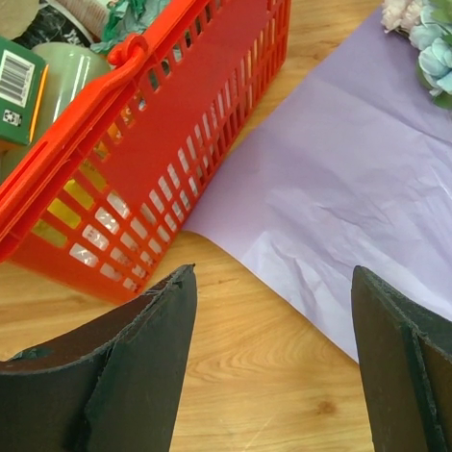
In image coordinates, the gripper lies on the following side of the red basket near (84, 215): right.
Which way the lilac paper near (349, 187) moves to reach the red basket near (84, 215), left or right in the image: left.
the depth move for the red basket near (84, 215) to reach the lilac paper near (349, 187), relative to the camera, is farther
